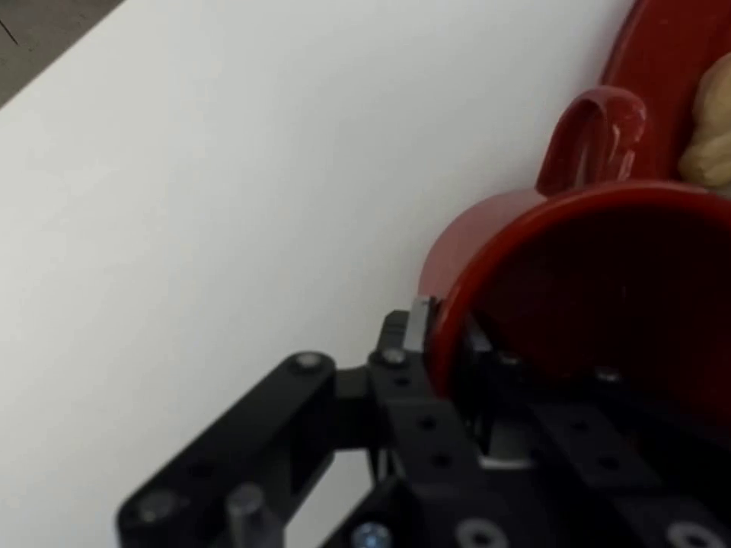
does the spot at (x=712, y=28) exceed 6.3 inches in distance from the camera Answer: Yes.
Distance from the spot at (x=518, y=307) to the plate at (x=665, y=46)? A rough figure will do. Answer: About 4 inches.
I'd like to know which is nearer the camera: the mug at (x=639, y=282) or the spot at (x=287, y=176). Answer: The mug at (x=639, y=282).
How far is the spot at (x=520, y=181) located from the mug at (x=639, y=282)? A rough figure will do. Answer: About 3 inches.
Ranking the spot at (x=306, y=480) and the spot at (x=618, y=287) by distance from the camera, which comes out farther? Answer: The spot at (x=618, y=287).
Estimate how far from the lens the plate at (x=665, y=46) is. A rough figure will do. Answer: About 8 inches.
